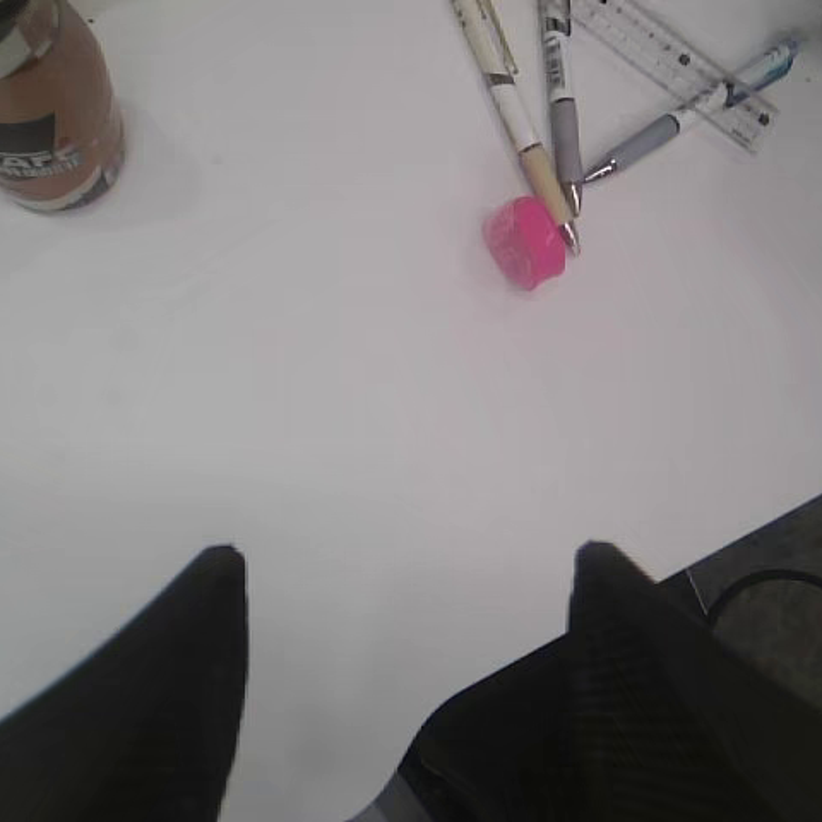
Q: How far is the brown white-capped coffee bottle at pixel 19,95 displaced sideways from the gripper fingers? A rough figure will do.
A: 12 centimetres to the left
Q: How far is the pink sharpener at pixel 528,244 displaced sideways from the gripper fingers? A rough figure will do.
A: 5 centimetres to the right
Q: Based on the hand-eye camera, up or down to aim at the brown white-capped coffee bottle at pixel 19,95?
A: Up
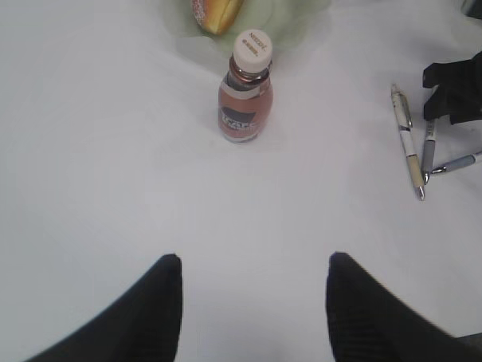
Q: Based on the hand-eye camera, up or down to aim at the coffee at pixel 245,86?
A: Up
